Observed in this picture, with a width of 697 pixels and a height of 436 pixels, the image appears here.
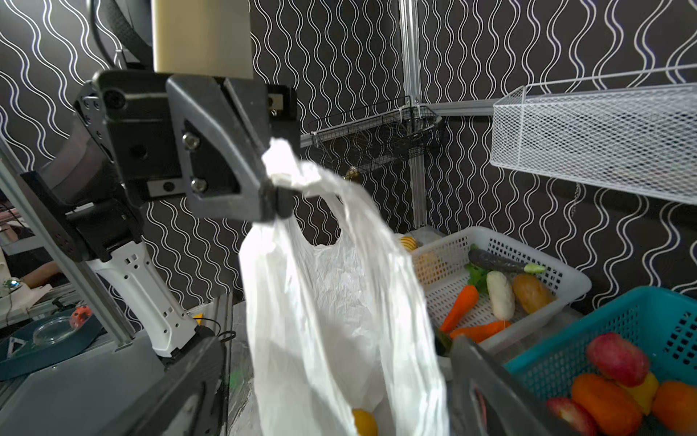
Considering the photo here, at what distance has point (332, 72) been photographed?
2.286ft

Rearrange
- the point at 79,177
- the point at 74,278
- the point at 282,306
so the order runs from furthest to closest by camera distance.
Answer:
the point at 74,278, the point at 79,177, the point at 282,306

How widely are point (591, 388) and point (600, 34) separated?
0.507 metres

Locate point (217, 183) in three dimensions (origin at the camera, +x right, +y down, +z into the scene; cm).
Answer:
(-6.2, -1.4, 12.7)

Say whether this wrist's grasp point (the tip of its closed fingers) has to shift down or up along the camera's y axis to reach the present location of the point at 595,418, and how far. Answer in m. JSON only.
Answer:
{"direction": "down", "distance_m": 0.208}

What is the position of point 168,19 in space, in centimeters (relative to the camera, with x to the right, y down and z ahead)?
(-8.1, -8.7, 11.7)

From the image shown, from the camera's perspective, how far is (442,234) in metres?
0.859

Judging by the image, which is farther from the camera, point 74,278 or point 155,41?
point 74,278

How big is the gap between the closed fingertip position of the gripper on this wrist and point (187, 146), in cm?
10.6

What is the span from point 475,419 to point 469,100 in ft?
2.366

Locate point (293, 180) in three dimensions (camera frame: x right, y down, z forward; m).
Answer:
(-0.013, -0.009, 0.075)

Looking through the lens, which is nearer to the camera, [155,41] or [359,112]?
[155,41]

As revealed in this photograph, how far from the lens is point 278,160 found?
7.9 centimetres

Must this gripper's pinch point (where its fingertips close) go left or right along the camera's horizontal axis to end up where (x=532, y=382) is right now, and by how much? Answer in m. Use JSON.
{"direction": "right", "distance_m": 0.285}

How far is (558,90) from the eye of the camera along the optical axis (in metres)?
0.460

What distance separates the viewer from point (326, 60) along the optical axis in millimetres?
681

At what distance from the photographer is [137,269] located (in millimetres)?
392

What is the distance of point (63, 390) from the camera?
58.4 centimetres

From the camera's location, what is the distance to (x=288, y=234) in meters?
0.089

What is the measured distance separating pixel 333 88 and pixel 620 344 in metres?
0.748

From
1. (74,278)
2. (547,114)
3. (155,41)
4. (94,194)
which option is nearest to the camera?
(155,41)

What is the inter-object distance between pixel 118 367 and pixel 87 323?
19.3 cm

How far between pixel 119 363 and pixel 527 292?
0.973 meters

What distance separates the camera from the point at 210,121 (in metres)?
0.096

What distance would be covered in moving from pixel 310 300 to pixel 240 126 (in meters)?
0.069

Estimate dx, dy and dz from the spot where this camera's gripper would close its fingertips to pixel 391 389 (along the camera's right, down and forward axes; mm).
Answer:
(24, 18, 5)

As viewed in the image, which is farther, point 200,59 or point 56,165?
point 56,165
